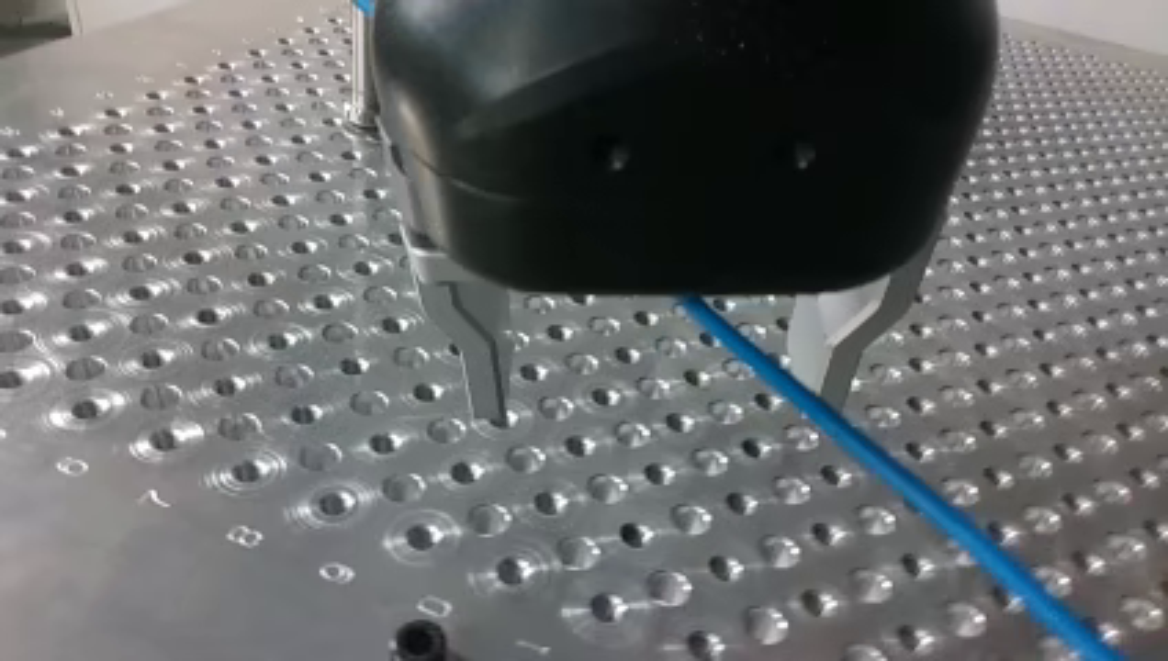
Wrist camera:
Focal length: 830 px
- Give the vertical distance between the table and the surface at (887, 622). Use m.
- It's 0.000 m up.
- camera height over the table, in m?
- The camera is at 0.138 m.
